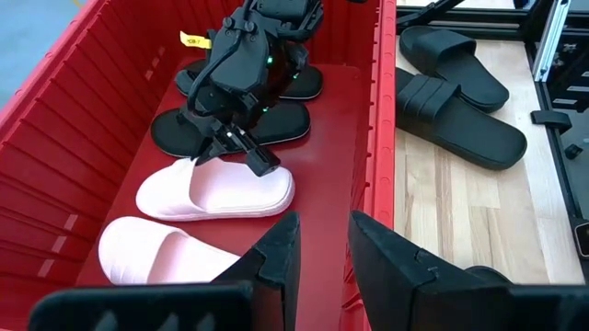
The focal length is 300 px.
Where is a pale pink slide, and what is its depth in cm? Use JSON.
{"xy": [215, 189], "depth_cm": 45.5}
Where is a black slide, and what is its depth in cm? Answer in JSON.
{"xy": [436, 50], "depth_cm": 53.4}
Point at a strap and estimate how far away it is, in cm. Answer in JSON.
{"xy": [424, 96], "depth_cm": 47.9}
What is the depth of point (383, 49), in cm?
34.0
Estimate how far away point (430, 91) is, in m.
0.482
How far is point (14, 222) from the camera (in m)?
0.330
